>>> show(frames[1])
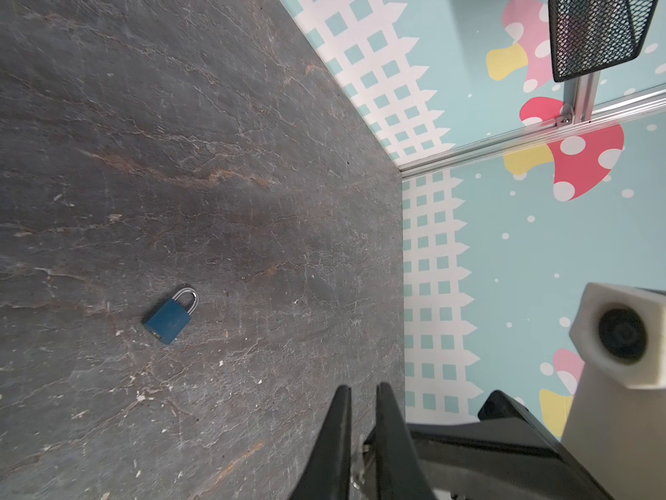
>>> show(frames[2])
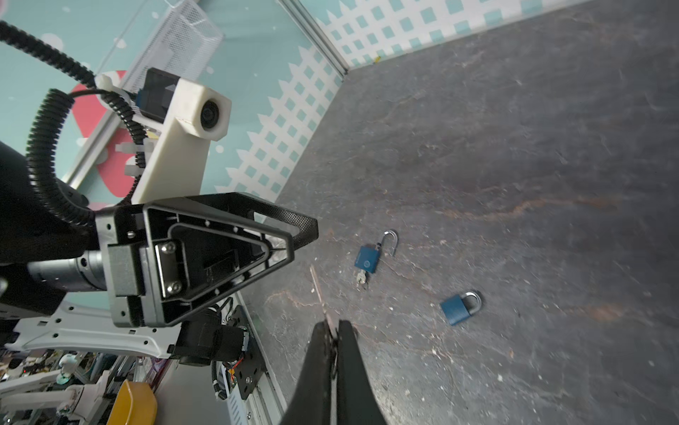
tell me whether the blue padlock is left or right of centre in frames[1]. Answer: left
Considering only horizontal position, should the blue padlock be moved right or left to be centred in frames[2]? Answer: left
